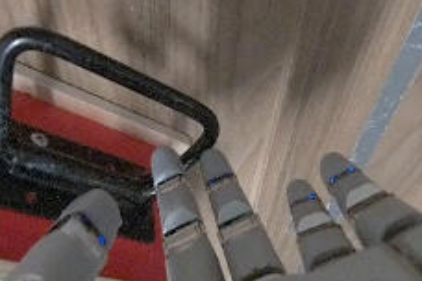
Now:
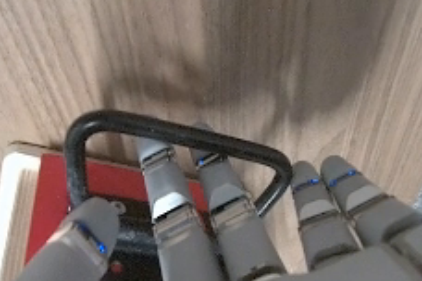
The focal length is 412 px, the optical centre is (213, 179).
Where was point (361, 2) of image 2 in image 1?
out of view
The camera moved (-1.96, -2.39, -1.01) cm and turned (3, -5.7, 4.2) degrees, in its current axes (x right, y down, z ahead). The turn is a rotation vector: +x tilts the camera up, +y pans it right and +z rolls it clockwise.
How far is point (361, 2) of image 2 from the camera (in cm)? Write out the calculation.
Match in image 1: out of view, so can't triangulate
Depth by eye ≈ 18.9 cm
